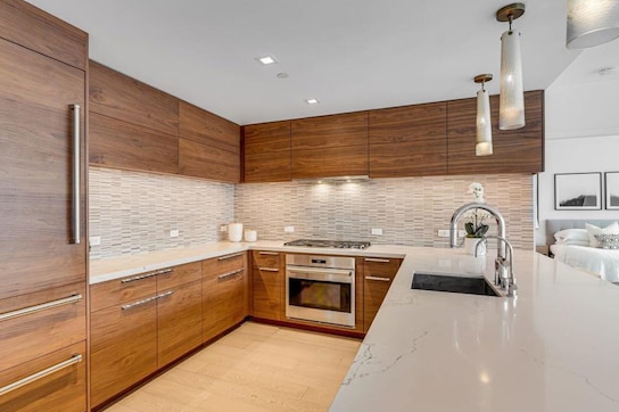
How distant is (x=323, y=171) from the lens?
3.53m

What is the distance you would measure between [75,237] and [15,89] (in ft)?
2.48

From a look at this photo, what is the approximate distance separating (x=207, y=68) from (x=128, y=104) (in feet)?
2.19

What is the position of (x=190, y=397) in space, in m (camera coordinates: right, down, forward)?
(-0.81, 1.30, 2.13)

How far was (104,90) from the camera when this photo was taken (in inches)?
86.2

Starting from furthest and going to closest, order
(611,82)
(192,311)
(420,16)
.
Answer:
(611,82) → (192,311) → (420,16)

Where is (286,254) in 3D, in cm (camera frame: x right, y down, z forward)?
(-25, 51, 336)

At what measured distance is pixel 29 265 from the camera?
148 cm

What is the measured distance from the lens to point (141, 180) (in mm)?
2839

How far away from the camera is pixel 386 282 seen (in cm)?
306

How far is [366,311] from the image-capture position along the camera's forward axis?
123 inches

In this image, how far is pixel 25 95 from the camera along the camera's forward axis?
1499mm

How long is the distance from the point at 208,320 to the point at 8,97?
7.05 ft

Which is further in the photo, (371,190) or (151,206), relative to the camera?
(371,190)

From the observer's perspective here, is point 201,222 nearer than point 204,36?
No

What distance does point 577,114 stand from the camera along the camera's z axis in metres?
3.39

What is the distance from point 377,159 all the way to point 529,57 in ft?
4.67

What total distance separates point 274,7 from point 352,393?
1.71 metres

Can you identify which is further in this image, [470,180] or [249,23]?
[470,180]

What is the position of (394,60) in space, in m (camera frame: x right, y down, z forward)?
(0.57, -0.98, 2.28)

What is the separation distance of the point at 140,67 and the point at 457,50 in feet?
7.00

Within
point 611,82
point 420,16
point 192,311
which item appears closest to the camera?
point 420,16

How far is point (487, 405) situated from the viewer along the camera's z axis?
613 millimetres
